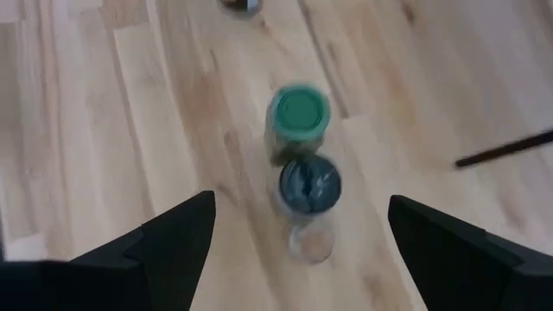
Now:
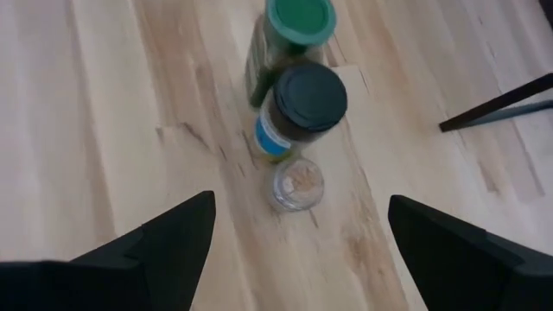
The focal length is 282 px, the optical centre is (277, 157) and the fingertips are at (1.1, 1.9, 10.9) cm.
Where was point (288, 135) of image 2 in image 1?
[296, 211]
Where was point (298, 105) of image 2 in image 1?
[301, 190]
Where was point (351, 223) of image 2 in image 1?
[366, 264]
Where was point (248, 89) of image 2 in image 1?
[268, 151]
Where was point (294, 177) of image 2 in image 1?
[304, 242]
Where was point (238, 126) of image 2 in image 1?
[261, 182]
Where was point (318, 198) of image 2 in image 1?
[329, 251]
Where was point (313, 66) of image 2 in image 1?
[310, 157]
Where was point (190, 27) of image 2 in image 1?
[217, 98]
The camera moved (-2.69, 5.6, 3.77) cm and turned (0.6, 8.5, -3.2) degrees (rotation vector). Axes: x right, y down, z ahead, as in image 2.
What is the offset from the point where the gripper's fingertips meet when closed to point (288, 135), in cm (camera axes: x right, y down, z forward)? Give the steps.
In image 1: (296, 211)
Lens distortion: small
With the camera's turn undone = (296, 211) rotated by (-0.6, -8.5, 3.2) degrees = (251, 214)
Disparity in y = 214 - 135 = 79 px
Pixels from centre = 214 - 157 = 57 px
Depth = (focal length * move down - pixels from centre * move ahead) / disparity = (282 * 5.6 - 57 * 3.77) / 79 = (1579.2 - 214.89) / 79 = 1364.31 / 79 = 17.3 cm
Right of the camera = (x - centre x) * depth / focal length = (288 - 277) * 17.3 / 282 = 0.7 cm
Down from the camera = (y - centre y) * depth / focal length = (135 - 157) * 17.3 / 282 = -1.3 cm
Offset = (right, down, depth) - fingertips = (0.7, -1.3, 17.3) - (1.1, 1.9, 10.9) = (-0.4, -3.2, 6.4) cm
Between the fingers? no
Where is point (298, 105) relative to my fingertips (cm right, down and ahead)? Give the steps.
In image 1: (301, 190)
Lens distortion: small
With the camera's turn undone = (301, 190) rotated by (-0.6, -8.5, 3.2) degrees = (257, 193)
Disparity in y = 193 - 105 = 88 px
Pixels from centre = 193 - 157 = 36 px
Depth = (focal length * move down - pixels from centre * move ahead) / disparity = (282 * 5.6 - 36 * 3.77) / 88 = (1579.2 - 135.72) / 88 = 1443.48 / 88 = 16.4 cm
Right of the camera = (x - centre x) * depth / focal length = (298 - 277) * 16.4 / 282 = 1.2 cm
Down from the camera = (y - centre y) * depth / focal length = (105 - 157) * 16.4 / 282 = -3.0 cm
Offset = (right, down, depth) - fingertips = (1.2, -3.0, 16.4) - (1.1, 1.9, 10.9) = (0.1, -4.9, 5.5) cm
Between the fingers? no
